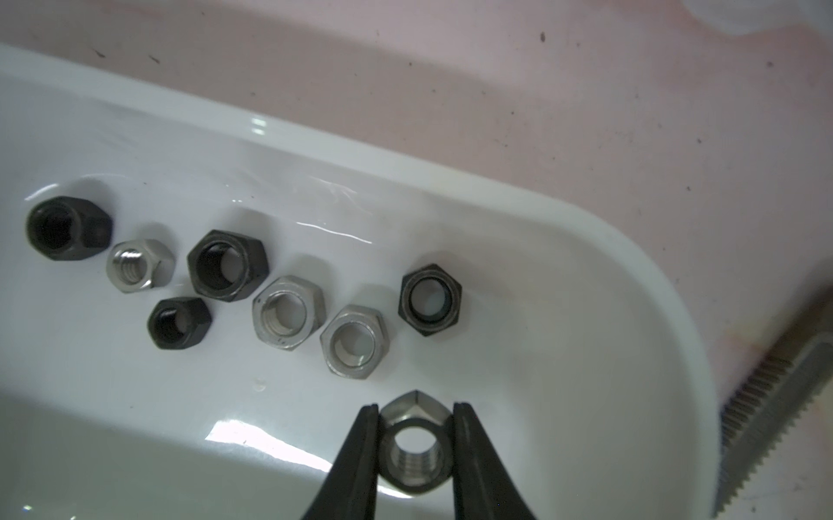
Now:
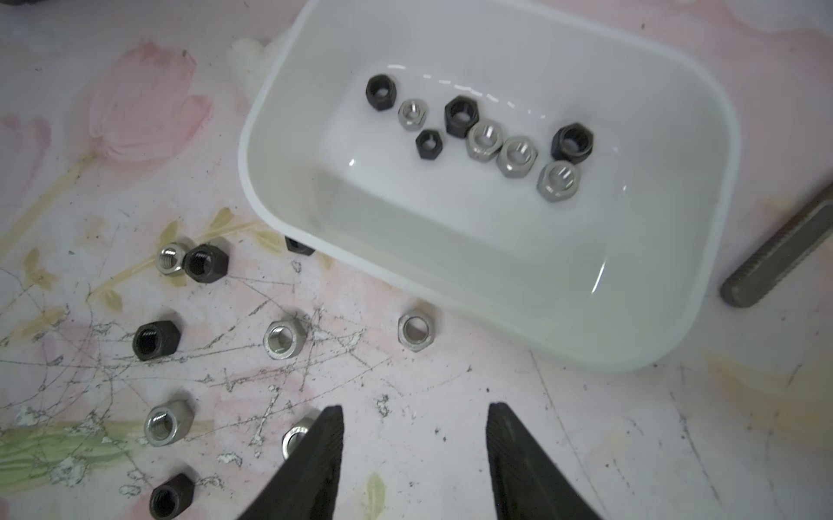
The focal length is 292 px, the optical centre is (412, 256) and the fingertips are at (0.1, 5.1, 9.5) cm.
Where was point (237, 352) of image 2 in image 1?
out of view
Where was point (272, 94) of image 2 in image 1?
out of view
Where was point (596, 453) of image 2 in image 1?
out of view
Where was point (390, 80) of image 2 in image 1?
[78, 207]
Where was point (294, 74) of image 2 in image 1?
out of view
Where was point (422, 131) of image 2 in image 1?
[160, 302]
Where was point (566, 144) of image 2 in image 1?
[420, 297]
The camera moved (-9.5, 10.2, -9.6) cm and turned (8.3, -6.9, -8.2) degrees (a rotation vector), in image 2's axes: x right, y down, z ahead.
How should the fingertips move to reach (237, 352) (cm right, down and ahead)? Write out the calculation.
Same point in image 1: out of view, so can't triangulate
Depth by eye: about 20.9 cm
Right of the camera: about -12.5 cm
Down from the camera: about 6.5 cm
Offset = (right, down, depth) - fingertips = (-12.5, 6.5, 20.9) - (0.1, 5.1, 9.5) = (-12.6, 1.4, 11.4) cm
Between the fingers? no
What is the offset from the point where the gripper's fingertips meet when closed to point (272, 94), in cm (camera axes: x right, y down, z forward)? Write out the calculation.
Same point in image 1: out of view, so can't triangulate
Depth by eye: about 17.5 cm
Right of the camera: about -8.4 cm
Down from the camera: about -9.1 cm
Offset = (right, down, depth) - fingertips = (-8.4, -9.1, 17.5) - (0.1, 5.1, 9.5) = (-8.5, -14.2, 8.0) cm
Between the fingers? no
